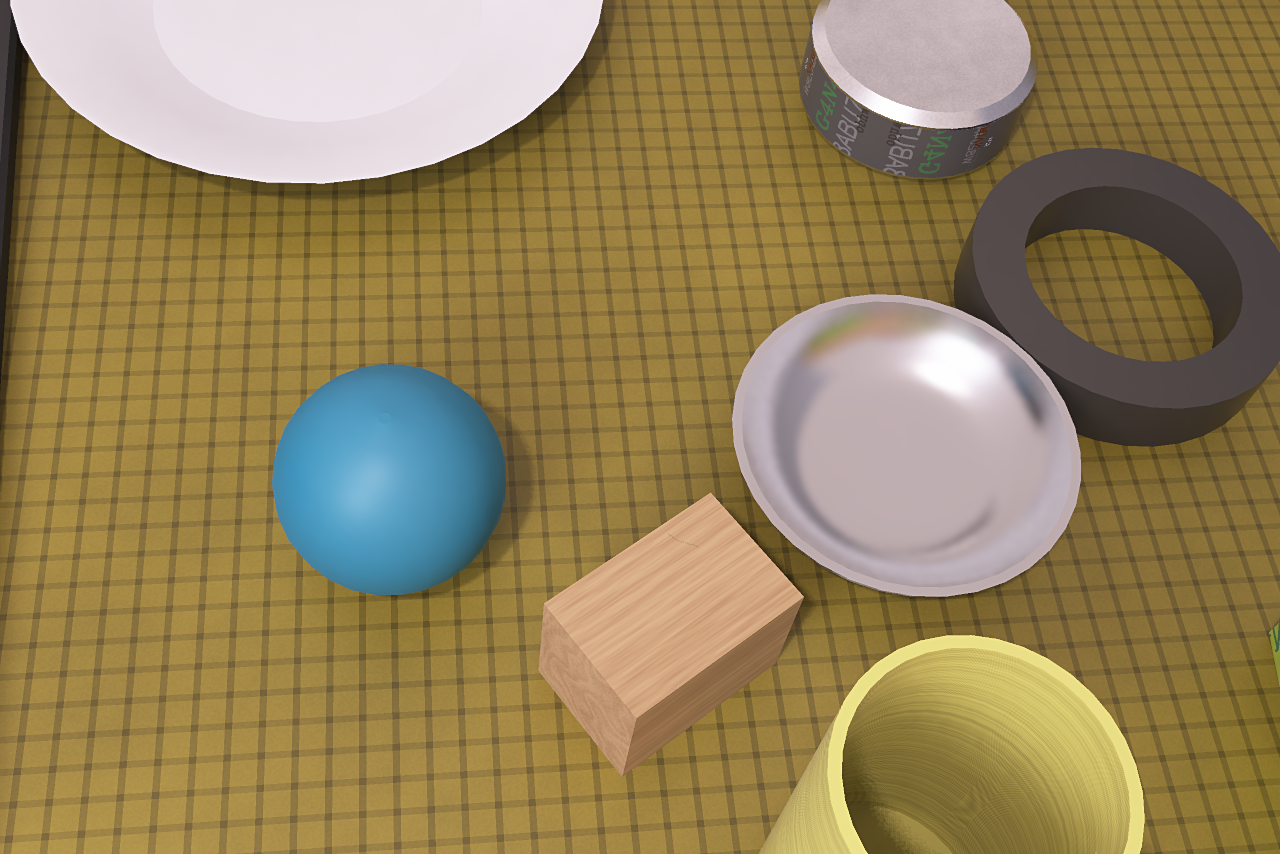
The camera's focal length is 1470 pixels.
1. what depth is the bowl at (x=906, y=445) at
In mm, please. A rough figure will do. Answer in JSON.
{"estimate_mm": 483}
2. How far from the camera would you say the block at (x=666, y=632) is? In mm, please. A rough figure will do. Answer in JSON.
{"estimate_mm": 394}
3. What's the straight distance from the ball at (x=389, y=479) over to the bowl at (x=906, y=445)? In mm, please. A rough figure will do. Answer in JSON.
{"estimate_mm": 179}
